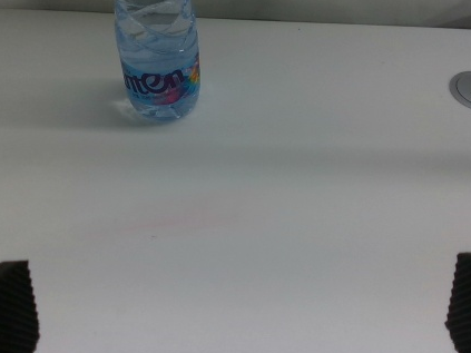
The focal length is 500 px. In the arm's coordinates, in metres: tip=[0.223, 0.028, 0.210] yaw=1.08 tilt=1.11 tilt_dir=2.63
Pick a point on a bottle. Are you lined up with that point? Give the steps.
Bottle: at (156, 29)
Where the gripper would land, going straight down: below the image
Offset right in the image: about -0.055 m
Offset up in the image: about 0.275 m
Image right, in the arm's axes = (cos(yaw), sin(yaw)) = (cos(1.08), sin(1.08)) = (0.471, 0.882)
Image up, in the arm's axes = (-sin(yaw), cos(yaw)) = (-0.882, 0.471)
Move = offset right * image right + offset up * image up = -0.055 * (0.471, 0.882) + 0.275 * (-0.882, 0.471) = (-0.268, 0.081) m
Target = tip + move = (0.223, 0.028) + (-0.268, 0.081) = (-0.045, 0.109) m
Distance to move = sqrt((-0.268)^2 + 0.081^2) = 0.280 m
Lined up (within 0.02 m)? 0.280 >= 0.02, so no
